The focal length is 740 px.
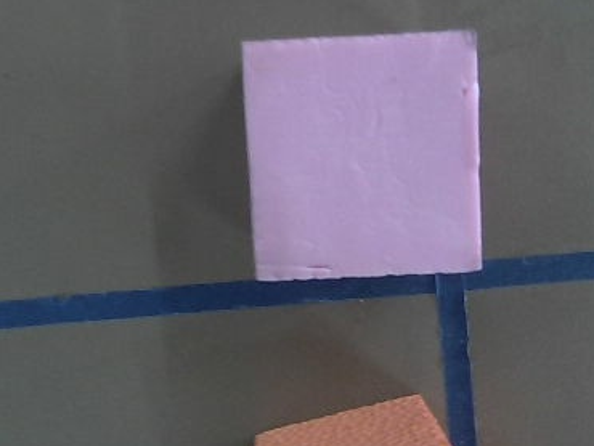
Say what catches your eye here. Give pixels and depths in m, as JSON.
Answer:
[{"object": "pink block", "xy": [362, 154], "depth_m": 0.197}]

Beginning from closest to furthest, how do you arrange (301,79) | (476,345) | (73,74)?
(301,79) < (73,74) < (476,345)

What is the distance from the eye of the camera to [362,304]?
0.265 meters

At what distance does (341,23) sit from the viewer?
251 millimetres

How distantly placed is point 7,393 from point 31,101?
10.4cm

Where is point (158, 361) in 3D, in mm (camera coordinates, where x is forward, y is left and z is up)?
(265, 49, -49)

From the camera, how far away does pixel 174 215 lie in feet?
0.845

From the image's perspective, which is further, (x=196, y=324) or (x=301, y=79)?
(x=196, y=324)

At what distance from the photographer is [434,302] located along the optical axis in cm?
26.6

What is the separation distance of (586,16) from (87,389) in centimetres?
21.5

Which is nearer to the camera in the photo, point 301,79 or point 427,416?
point 301,79

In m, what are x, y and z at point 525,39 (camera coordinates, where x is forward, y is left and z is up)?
(0.254, -0.078, 0.063)

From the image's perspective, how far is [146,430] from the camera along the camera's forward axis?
0.879 ft

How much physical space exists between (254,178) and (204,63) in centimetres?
7.2

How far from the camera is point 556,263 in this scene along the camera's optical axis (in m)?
0.266

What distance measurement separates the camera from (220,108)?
0.253 m

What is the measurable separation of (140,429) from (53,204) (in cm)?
8.5

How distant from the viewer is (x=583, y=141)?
0.855 feet
